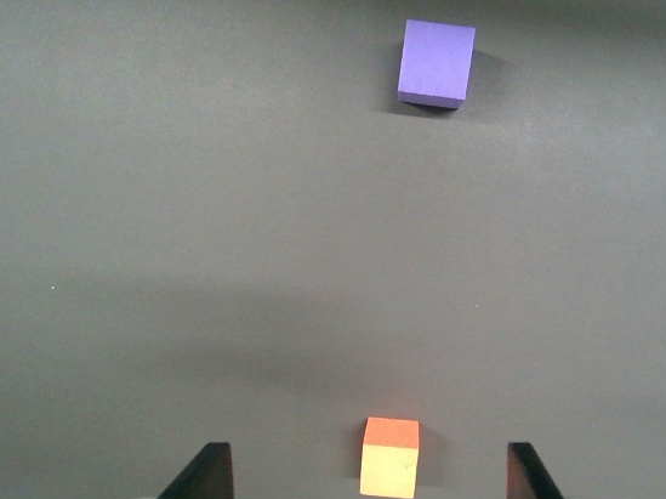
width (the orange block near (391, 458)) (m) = 0.061
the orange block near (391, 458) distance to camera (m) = 0.501
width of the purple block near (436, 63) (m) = 0.062
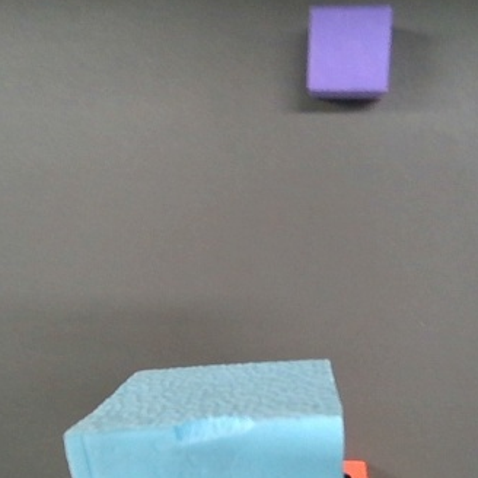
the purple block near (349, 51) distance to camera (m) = 0.433
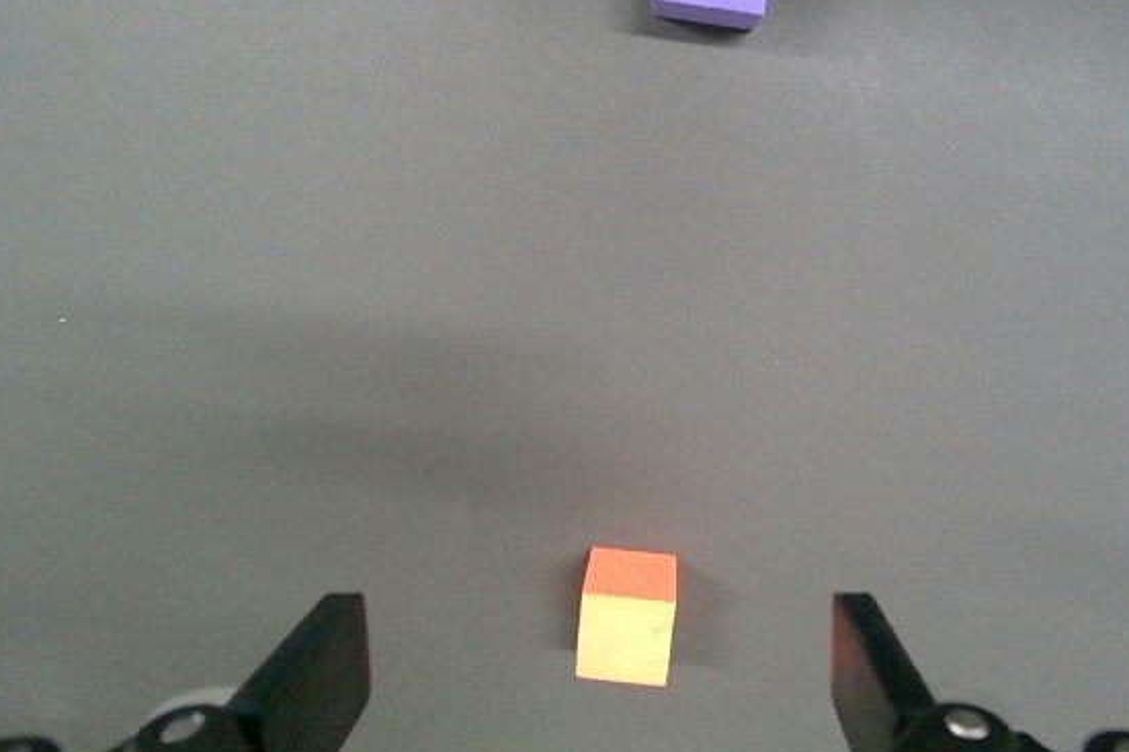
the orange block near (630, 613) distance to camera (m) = 0.501
